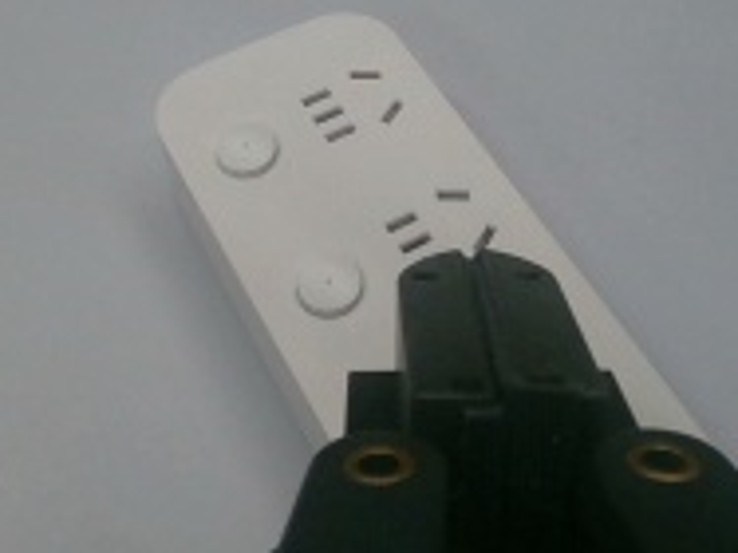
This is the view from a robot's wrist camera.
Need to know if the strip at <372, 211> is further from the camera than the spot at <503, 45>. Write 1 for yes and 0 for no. 0
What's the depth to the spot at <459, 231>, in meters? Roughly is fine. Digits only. 0.20
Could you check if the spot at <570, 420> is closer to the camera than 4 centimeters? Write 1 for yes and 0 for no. 0
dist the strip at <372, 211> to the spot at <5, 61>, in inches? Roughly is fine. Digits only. 5
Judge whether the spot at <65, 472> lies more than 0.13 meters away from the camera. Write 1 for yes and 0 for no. 1
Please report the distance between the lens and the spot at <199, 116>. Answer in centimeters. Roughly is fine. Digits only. 21
